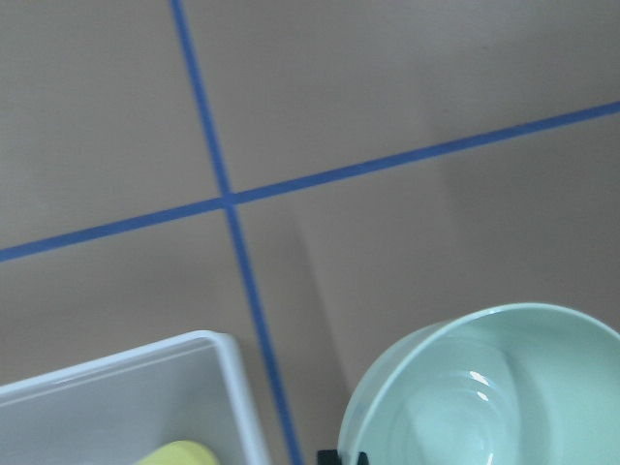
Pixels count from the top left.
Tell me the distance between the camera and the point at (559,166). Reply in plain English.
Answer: About 39.7 centimetres.
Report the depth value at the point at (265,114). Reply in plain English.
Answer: Somewhere near 39.3 centimetres.
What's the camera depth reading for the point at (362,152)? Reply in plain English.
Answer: Its depth is about 39.2 centimetres.
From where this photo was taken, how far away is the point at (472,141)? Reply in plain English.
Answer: 39.7 centimetres from the camera.
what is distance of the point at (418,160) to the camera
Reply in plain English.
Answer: Its depth is about 39.3 centimetres.
